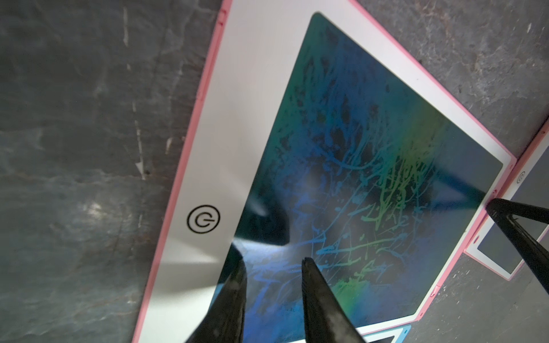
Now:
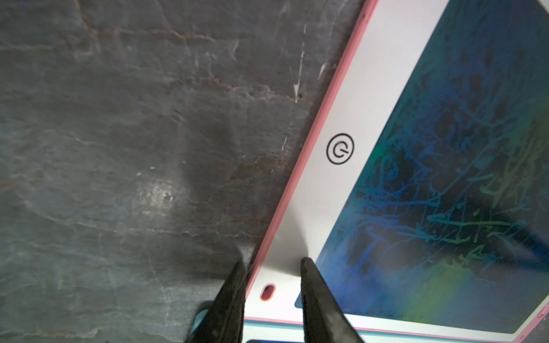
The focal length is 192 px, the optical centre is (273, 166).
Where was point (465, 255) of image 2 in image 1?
[359, 271]
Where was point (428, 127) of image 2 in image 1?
[299, 180]
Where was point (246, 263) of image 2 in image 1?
[124, 339]
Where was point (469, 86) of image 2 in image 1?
[331, 141]
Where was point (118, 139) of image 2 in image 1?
out of view
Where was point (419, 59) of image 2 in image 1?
[275, 124]
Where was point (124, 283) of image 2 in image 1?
out of view
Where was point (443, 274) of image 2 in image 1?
[344, 290]
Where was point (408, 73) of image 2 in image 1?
[266, 137]
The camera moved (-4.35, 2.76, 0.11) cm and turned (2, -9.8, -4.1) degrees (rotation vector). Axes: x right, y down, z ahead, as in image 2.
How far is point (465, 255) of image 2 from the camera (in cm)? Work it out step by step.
Match in image 1: (359, 271)
Lens distortion: small, but non-square pixels can throw off triangulation
Depth by eye ≈ 12.4 cm
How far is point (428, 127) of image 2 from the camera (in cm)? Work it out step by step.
Match in image 1: (299, 180)
Lens distortion: small
Without the rotation = (299, 180) rotated by (-2, 9.8, 4.1) degrees = (332, 191)
Disparity in x = 332 − 428 = -96 px
Pixels from centre = 332 − 273 = 59 px
Depth = (focal length × move right − pixels from centre × move ahead) / disparity = (192 × (-4.35) − 59 × 0.11) / (-96) = (-835.2 − 6.49) / (-96) = -841.69 / (-96) = 8.8 cm
